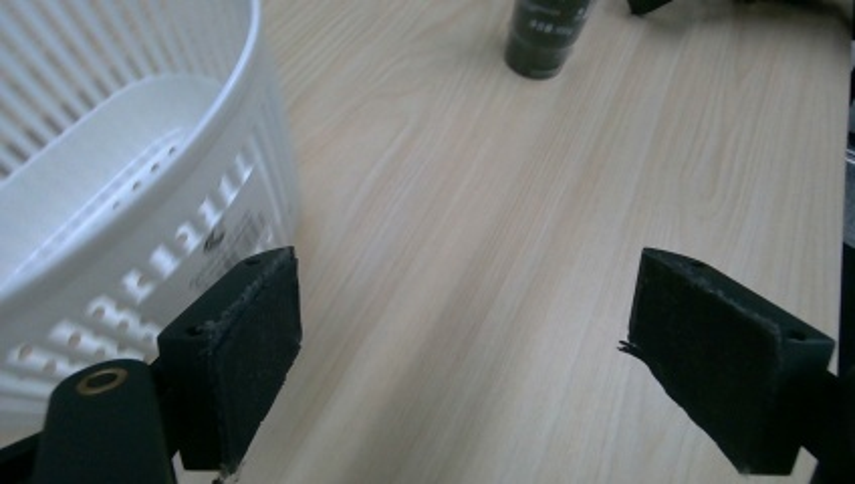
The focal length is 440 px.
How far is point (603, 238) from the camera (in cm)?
21.5
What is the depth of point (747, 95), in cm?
27.1
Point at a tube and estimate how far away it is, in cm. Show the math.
Pixel: (545, 35)
Opposite edges: (511, 29), (572, 41)
Size in pixels = sqrt((572 - 511)**2 + (41 - 29)**2) = 62 px
Real size ~ 3.4 cm
Distance from the camera = focal length * real size / size in pixels = 440 * 3.4 / 62 = 24.1 cm
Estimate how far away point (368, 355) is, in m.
0.180
